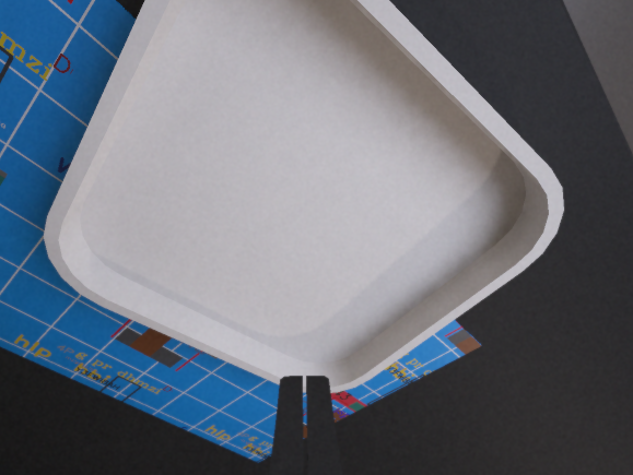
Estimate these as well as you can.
Between the spot at pixel x=373, y=23 and the tray seen at x=294, y=178, the lens is nearest to the spot at pixel x=373, y=23.
The z-distance from the camera to the spot at pixel x=9, y=257 is 210 millimeters.
Weighing the spot at pixel x=468, y=328 against the spot at pixel x=611, y=432 for camera distance, the nearer is the spot at pixel x=468, y=328.
In this image, the depth of the spot at pixel x=316, y=266 is roughly 221 millimeters.
